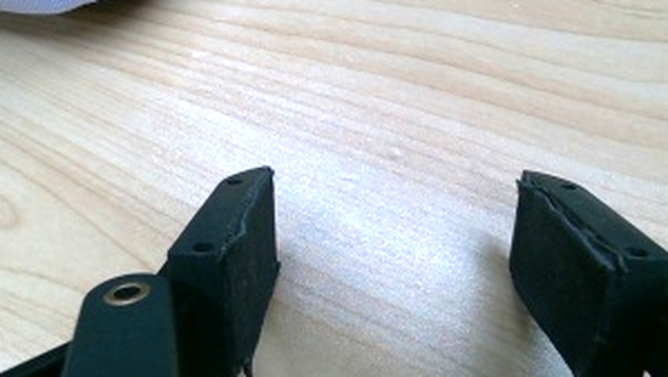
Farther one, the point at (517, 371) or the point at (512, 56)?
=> the point at (512, 56)
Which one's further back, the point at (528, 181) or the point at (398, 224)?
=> the point at (398, 224)
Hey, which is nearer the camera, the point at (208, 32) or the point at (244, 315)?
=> the point at (244, 315)
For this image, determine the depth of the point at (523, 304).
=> 0.100 meters
